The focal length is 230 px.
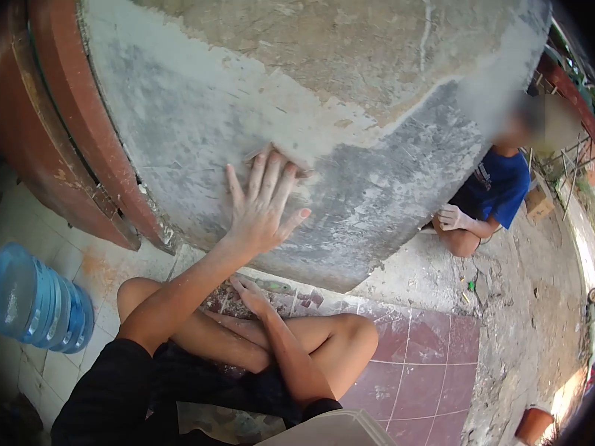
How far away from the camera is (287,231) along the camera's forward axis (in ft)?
1.157

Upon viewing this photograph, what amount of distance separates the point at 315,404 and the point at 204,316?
35.3cm

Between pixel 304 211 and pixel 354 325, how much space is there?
0.308 meters

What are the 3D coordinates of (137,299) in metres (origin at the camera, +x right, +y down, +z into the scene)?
(-0.338, 0.163, 0.378)

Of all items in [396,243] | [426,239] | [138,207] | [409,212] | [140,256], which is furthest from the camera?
[426,239]

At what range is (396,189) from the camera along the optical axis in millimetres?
287

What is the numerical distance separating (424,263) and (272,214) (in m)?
0.756

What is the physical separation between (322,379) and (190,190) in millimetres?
469

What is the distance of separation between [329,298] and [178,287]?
49.8 cm

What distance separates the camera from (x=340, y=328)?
472 mm

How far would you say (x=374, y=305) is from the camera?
686 millimetres

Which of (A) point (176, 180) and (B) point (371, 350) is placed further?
(B) point (371, 350)

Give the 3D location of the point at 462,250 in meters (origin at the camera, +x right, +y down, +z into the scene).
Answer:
(0.594, 0.094, 0.656)

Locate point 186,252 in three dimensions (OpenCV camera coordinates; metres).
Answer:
(-0.363, 0.097, 0.682)

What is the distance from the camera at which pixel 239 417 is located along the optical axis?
0.291m

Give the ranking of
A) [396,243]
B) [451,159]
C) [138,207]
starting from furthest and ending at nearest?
[138,207], [396,243], [451,159]

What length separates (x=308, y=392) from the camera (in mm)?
355

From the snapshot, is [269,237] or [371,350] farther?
[371,350]

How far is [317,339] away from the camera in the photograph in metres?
0.451

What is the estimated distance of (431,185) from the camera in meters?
0.260

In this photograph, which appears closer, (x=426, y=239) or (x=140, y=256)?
(x=140, y=256)

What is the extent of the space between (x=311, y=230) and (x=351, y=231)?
0.076 m

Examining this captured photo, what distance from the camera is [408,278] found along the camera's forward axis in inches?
30.69
